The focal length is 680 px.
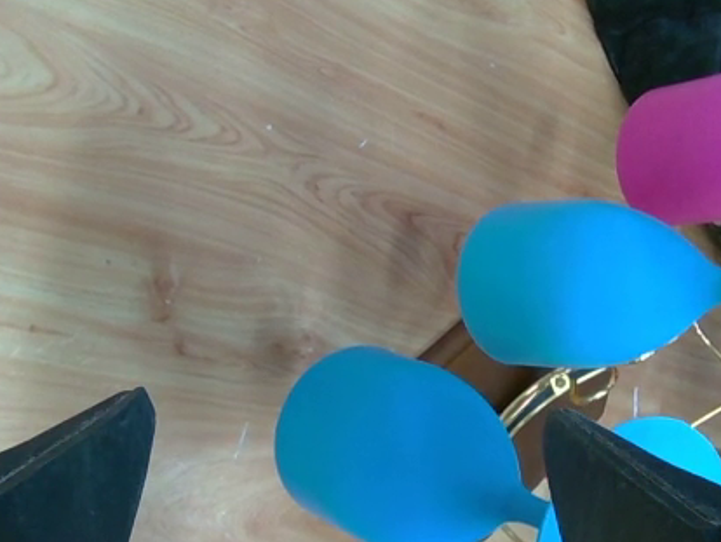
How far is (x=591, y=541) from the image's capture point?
0.379 ft

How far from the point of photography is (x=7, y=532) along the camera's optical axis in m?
0.085

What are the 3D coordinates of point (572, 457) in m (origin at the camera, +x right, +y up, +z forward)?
(0.040, -0.035, 0.127)

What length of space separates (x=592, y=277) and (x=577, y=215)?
3.1 cm

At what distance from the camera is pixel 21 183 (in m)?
0.341

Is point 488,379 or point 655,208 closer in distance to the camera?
point 655,208

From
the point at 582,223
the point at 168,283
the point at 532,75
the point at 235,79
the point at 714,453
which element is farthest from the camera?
the point at 532,75

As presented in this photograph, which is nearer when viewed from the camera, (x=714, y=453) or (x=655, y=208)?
(x=714, y=453)

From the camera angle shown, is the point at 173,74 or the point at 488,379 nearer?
the point at 173,74

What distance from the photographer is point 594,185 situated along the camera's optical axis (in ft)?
1.806

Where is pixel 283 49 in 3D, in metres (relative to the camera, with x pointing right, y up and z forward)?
(-0.047, 0.132, 0.417)

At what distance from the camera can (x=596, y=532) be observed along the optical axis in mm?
113

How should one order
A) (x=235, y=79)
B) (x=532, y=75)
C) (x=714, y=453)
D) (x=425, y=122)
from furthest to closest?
(x=532, y=75), (x=425, y=122), (x=235, y=79), (x=714, y=453)

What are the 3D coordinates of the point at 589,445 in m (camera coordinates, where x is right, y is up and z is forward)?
(0.041, -0.031, 0.119)

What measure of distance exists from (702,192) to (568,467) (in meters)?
0.288

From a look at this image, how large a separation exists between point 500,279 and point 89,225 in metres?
0.213

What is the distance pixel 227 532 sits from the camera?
0.385 m

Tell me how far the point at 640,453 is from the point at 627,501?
0.034 ft

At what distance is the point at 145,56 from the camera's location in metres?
0.376

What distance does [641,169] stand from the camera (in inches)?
15.27

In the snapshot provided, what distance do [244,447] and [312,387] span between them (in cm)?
10.8

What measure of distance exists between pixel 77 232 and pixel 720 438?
0.582 m

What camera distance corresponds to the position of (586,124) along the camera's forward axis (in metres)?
0.547
